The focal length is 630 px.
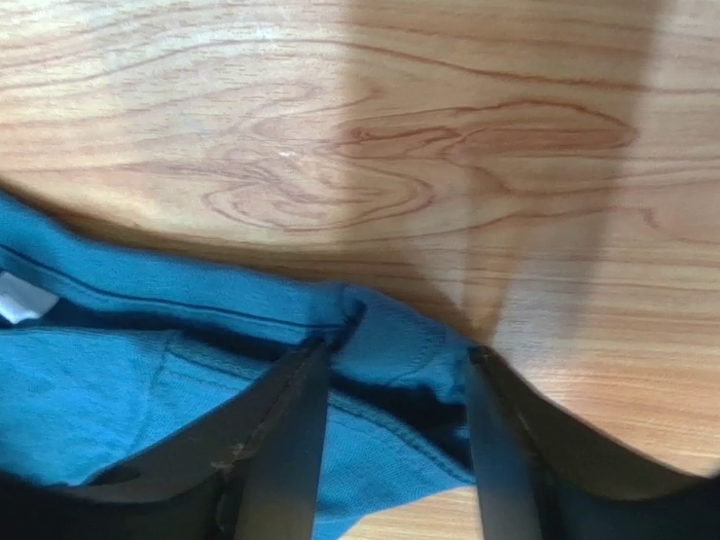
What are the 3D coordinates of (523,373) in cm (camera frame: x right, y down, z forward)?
(4.0, 2.5, 15.2)

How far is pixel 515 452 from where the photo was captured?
8.0cm

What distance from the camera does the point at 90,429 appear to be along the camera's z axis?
0.185 metres

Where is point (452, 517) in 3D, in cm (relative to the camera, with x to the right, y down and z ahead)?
(3.2, 8.4, 21.1)

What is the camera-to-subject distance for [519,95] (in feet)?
0.337

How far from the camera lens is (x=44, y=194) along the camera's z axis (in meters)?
0.136

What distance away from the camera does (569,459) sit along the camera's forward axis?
0.249 ft

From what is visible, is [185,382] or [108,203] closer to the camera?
[108,203]

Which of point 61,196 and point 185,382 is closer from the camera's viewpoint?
point 61,196

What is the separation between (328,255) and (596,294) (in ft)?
0.189

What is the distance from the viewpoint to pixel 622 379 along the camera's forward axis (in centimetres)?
14.7

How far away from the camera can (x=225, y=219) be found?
0.133m

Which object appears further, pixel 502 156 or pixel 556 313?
pixel 556 313

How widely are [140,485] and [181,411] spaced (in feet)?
0.329

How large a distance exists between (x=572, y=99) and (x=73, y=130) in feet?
0.303

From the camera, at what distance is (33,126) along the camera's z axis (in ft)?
0.408

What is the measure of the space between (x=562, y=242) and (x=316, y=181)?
0.050 m

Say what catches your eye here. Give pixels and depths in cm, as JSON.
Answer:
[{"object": "small white label", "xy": [9, 294], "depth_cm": 14.9}, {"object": "teal shirt", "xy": [2, 384], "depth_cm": 17.5}]
